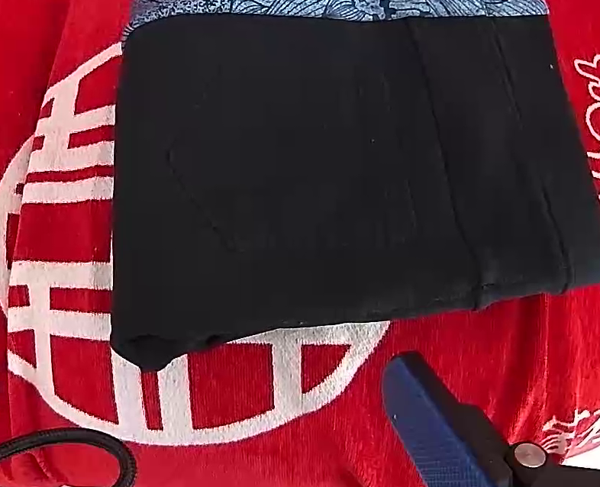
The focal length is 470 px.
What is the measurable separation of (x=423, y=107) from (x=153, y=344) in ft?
0.618

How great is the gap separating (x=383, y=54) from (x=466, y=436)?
0.220 m

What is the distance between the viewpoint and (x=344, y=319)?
224mm

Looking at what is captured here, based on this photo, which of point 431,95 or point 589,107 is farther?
point 589,107

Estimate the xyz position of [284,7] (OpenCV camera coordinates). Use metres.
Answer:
(-0.004, -0.131, 0.242)

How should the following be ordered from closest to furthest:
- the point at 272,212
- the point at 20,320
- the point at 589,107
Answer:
the point at 272,212 → the point at 20,320 → the point at 589,107

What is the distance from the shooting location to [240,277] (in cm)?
21.6

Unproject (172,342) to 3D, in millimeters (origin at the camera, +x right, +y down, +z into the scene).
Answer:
(-61, 49, 222)

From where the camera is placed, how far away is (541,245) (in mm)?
233

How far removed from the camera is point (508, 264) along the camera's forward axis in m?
0.230

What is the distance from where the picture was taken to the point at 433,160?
24.4 centimetres

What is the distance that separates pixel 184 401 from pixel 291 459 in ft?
0.266

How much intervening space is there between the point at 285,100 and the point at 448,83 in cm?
9.6

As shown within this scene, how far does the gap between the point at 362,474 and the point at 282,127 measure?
0.745 ft

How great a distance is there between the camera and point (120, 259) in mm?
214

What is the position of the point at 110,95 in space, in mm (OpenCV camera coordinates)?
(-134, -107, 310)

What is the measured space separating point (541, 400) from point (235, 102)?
0.958ft

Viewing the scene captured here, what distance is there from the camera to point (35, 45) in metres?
0.329

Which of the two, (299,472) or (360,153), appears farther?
(299,472)

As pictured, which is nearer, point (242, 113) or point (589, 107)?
point (242, 113)

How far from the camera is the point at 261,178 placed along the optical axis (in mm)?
225

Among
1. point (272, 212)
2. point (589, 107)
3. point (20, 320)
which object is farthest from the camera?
point (589, 107)

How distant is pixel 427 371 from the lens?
11.0 cm
